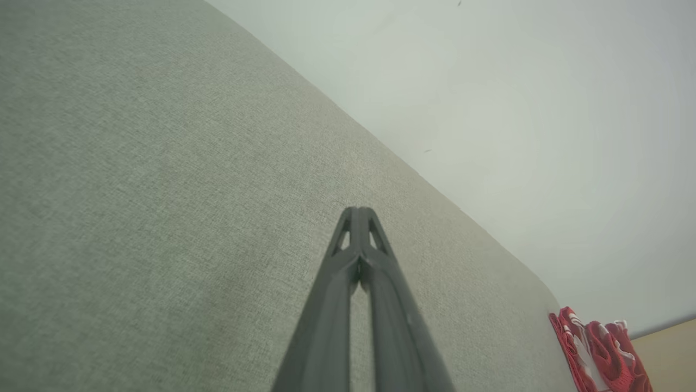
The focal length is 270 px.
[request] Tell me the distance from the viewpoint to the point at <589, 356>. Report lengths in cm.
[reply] The camera is 41 cm from the point at <589, 356>.
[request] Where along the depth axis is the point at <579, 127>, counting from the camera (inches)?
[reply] It's roughly 24 in from the lens.
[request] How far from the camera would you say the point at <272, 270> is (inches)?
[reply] It's 7 in away.
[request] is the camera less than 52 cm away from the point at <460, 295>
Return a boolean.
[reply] true
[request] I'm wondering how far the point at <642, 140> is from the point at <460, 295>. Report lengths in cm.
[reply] My estimate is 69 cm.
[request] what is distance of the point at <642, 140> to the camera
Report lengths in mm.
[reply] That's 597 mm.
